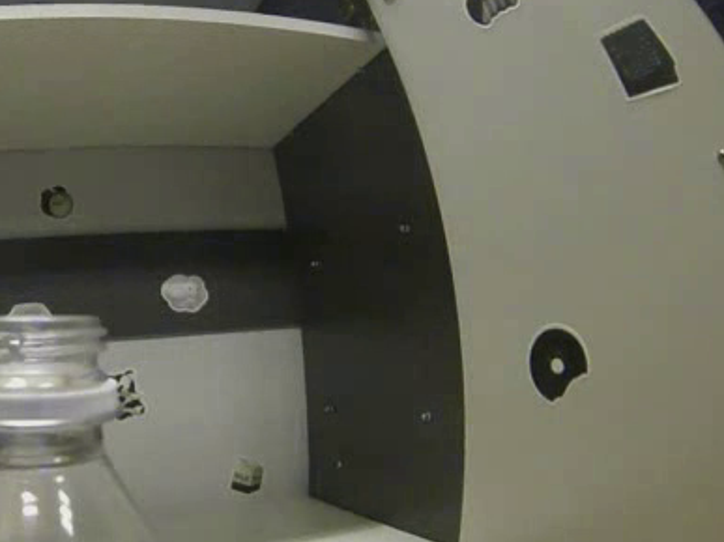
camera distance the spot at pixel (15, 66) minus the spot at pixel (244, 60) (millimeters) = -87
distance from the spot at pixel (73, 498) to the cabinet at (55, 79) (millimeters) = 427
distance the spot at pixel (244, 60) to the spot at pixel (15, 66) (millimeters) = 177
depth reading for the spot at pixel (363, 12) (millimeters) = 472
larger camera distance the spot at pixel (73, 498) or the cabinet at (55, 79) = cabinet at (55, 79)
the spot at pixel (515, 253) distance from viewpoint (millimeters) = 359
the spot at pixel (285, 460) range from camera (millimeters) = 592
